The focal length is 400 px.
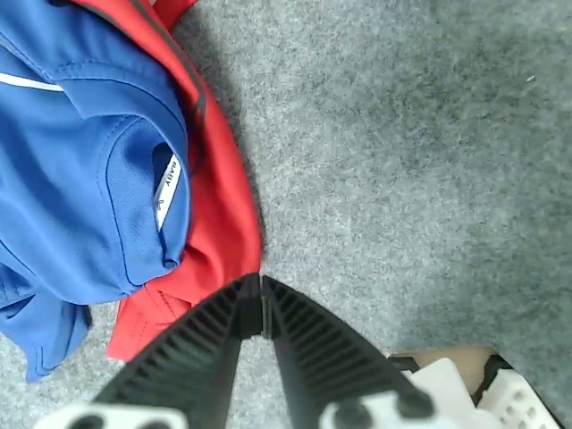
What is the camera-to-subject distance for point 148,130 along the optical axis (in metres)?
0.184

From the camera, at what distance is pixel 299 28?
0.207 m

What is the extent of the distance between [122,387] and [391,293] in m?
0.168

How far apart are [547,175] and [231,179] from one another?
0.521 ft

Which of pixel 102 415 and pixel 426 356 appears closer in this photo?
pixel 102 415

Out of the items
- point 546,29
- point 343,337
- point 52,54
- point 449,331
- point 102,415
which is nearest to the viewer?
point 102,415

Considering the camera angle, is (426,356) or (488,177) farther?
(426,356)

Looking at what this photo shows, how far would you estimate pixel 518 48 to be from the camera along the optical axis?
19.4 centimetres

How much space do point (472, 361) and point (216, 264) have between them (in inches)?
6.04

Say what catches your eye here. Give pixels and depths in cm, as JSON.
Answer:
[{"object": "red shirt", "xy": [220, 223], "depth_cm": 20.8}, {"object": "blue shirt", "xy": [71, 160], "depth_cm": 18.4}]

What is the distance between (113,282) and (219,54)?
0.130 meters

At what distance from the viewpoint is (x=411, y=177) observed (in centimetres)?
21.2

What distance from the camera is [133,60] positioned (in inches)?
7.01

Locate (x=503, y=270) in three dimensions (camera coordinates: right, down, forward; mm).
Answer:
(115, 29, 213)

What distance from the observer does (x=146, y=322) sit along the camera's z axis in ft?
0.796

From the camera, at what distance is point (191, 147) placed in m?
0.204

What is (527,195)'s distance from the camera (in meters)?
0.205

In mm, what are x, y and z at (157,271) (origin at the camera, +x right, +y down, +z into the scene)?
(-59, 26, 189)
